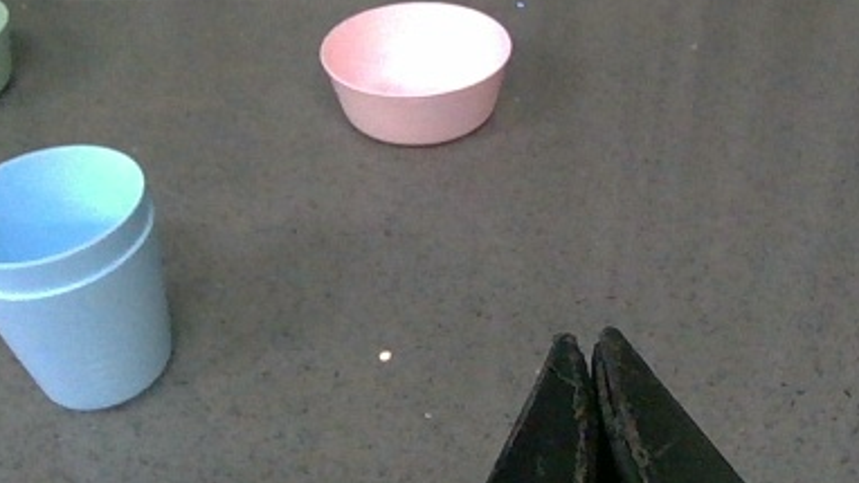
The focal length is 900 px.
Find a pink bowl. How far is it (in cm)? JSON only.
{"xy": [414, 66], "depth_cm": 61.5}
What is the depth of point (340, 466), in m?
0.362
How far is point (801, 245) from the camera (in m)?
0.473
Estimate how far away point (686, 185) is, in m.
0.517
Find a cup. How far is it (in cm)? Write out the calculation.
Pixel: (21, 212)
Opposite edges: (18, 155), (130, 398)
Size in pixels = √((130 - 18)² + (398 - 155)²) = 268 px
True size ≈ 11.4 cm
Depth = focal length · true size / size in pixels = 900 · 11.4 / 268 = 38.3 cm
